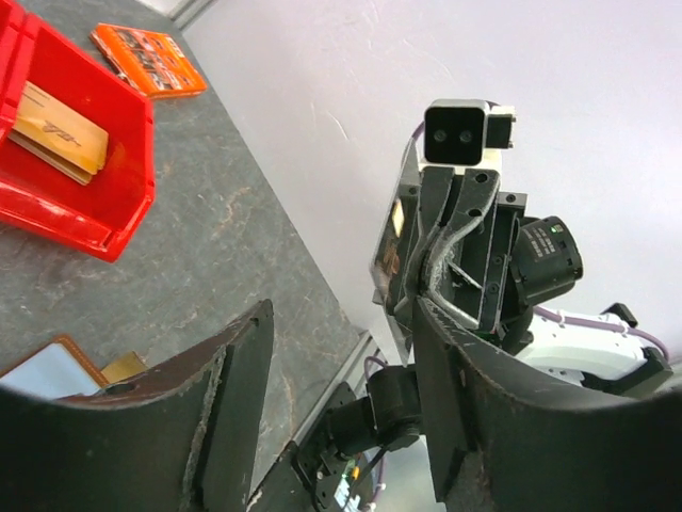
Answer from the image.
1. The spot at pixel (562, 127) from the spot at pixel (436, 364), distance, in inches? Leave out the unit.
27.9
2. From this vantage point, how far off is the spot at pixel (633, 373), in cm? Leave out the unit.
45.4
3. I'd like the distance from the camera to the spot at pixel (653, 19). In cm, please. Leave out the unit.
62.6
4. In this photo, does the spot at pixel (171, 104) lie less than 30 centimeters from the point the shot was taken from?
no
